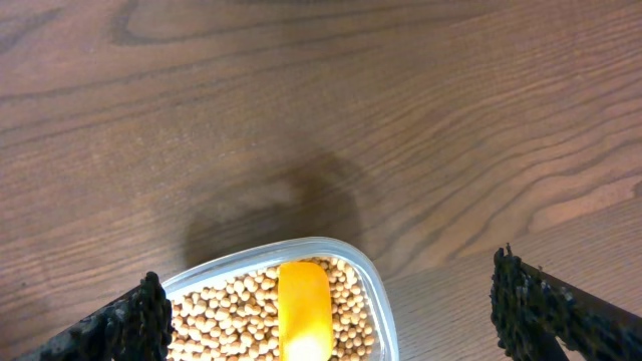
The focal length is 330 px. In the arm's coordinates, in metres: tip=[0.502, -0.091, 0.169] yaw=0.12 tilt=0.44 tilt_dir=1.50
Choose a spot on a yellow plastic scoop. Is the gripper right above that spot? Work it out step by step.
Yellow plastic scoop: pixel (304, 285)
Going straight down, the gripper lands at: (300, 221)
Gap right in the image ≈ 0.000 m
Gap up in the image ≈ -0.028 m
Image right, in the arm's axes = (cos(yaw), sin(yaw)) = (cos(0.12), sin(0.12)) = (0.993, 0.120)
Image up, in the arm's axes = (-sin(yaw), cos(yaw)) = (-0.120, 0.993)
Move = gap right × image right + gap up × image up = 0.000 × (0.993, 0.120) + (-0.028) × (-0.120, 0.993) = (0.003, -0.028) m
Goal = tip + move = (0.502, -0.091) + (0.003, -0.028) = (0.505, -0.119) m
Distance to move = √(0.003² + (-0.028)²) = 0.028 m
Lined up (within 0.02 m)? 0.028 ≥ 0.02, so no
